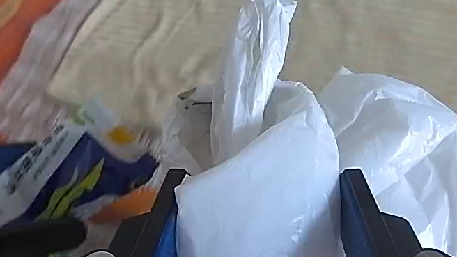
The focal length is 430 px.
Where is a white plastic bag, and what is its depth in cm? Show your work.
Pixel: (256, 217)
Endpoints: (177, 188), (338, 169)
Apparent span = √((338 − 177)² + (188 − 169)²) = 162 px
Physical span ≈ 4.2 cm
Depth = focal length × physical span / apparent span = 430 × 4.2 / 162 = 11.1 cm
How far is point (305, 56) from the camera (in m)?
0.309
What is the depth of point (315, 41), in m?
0.315
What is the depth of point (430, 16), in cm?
30.3
